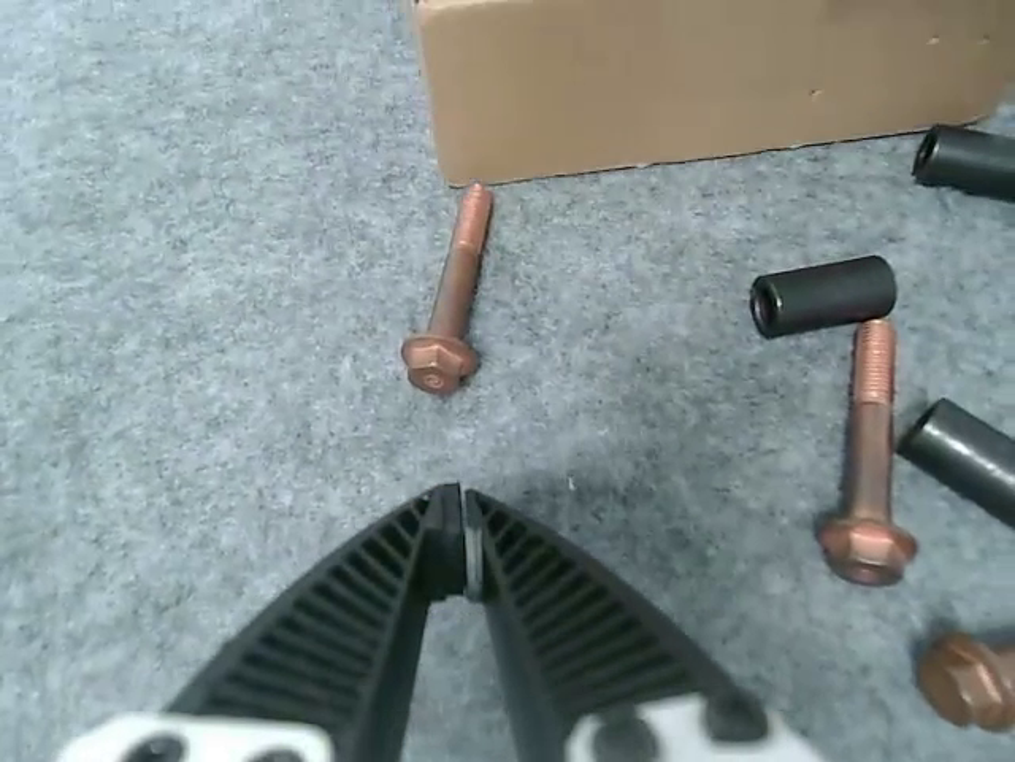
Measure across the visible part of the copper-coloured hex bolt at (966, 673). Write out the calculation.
True size ≈ 1.8 cm
Edge pixels: (966, 635), (966, 724)
Size in pixels = 724 − 635 = 89 px
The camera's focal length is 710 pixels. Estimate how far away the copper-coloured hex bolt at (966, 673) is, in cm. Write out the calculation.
Depth = focal length × true size / size in pixels = 710 × 1.8 / 89 = 14.4 cm
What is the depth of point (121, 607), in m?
0.179
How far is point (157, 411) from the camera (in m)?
0.204
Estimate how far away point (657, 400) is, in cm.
20.0
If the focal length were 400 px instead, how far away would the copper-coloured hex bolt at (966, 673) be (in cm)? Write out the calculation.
Depth = focal length × true size / size in pixels = 400 × 1.8 / 89 = 8.1 cm
